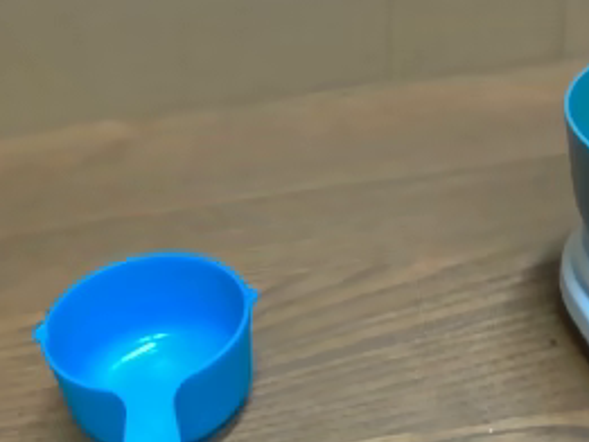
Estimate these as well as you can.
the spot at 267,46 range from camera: 59.0 cm
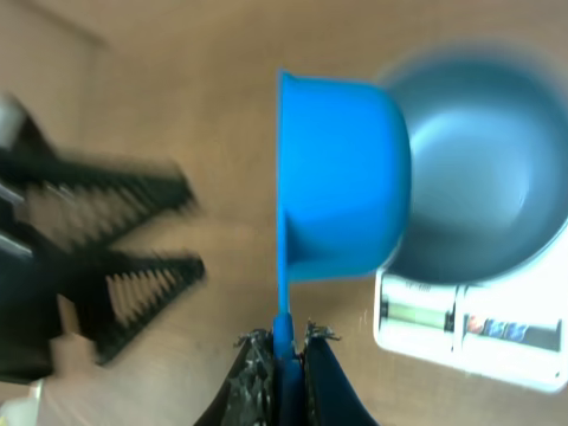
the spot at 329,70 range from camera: 46.5 cm
